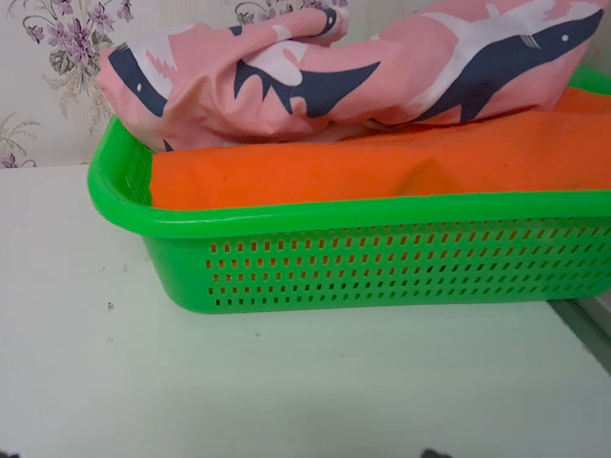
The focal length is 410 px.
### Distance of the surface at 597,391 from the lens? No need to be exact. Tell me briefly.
27 cm or so.

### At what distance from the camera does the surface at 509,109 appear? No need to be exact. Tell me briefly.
Its depth is about 32 cm.

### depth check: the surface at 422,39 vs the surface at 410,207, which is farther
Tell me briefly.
It would be the surface at 422,39.

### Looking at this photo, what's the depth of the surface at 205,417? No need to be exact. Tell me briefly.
Around 22 cm.

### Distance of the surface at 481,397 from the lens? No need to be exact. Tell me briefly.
Somewhere near 26 cm.

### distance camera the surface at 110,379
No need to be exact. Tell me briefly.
I'd say 22 cm.

